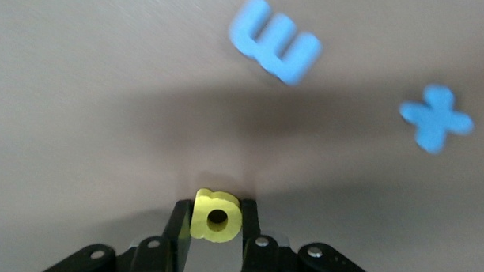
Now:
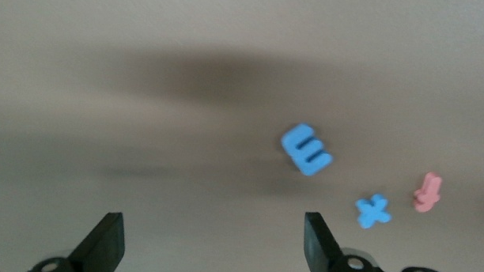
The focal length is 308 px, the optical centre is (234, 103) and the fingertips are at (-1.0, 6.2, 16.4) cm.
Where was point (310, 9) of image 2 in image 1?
out of view
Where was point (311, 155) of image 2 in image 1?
[280, 44]
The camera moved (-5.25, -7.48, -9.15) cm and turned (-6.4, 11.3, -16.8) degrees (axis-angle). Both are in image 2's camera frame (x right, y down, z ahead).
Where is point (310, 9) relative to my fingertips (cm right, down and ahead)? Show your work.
Same point in image 1: out of view, so can't triangulate
Depth ≈ 19.9 cm
Right of the camera = (x − centre x) × depth / focal length = (310 − 234) × 19.9 / 308 = 4.9 cm
Down from the camera = (y − centre y) × depth / focal length = (9 − 103) × 19.9 / 308 = -6.1 cm
From the fingertips = (right, down, depth) − fingertips = (4.9, -6.1, 19.9) − (-1.0, 6.2, 16.4) = (5.9, -12.3, 3.5) cm
Would closing now pinch that exact spot? no
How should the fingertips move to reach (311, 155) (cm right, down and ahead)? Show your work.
Same point in image 1: (280, 44)
Lens distortion: small
Without the rotation = (280, 44) rotated by (6.4, -11.3, 16.8) degrees = (240, 16)
Shift in y = 16 − 155 = -139 px
Pixels from centre = 16 − 103 = -87 px
Depth = (focal length × move down − pixels from centre × move ahead) / shift = (308 × (-7.48) − (-87) × (-9.15)) / (-139) = (-2303.84 − 796.05) / (-139) = -3099.89 / (-139) = 22.3 cm
Right of the camera = (x − centre x) × depth / focal length = (311 − 234) × 22.3 / 308 = 5.6 cm
Down from the camera = (y − centre y) × depth / focal length = (155 − 103) × 22.3 / 308 = 3.8 cm
From the fingertips = (right, down, depth) − fingertips = (5.6, 3.8, 22.3) − (-1.0, 6.2, 16.4) = (6.6, -2.4, 5.9) cm
Would closing now pinch that exact spot? no
